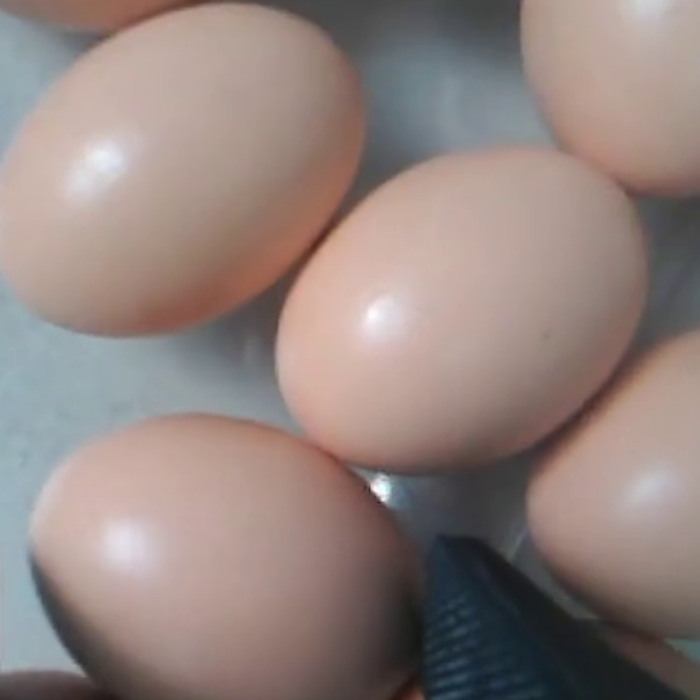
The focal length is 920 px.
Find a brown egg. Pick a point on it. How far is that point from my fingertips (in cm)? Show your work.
Where the fingertips would meet: at (217, 598), depth ≈ 12.0 cm
Brown egg: at (227, 579), depth ≈ 11.1 cm
Forward = object depth - fingertip depth = 11.1 - 12.0 = -0.9 cm
Right of the fingertips ≈ 0.1 cm
Down from the fingertips ≈ -0.5 cm
Total distance = √(forward² + right² + down²) = √((-0.9)² + 0.1² + (-0.5)²) = 1.0 cm
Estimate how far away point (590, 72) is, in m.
0.129
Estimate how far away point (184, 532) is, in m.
0.113
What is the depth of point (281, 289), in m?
0.156
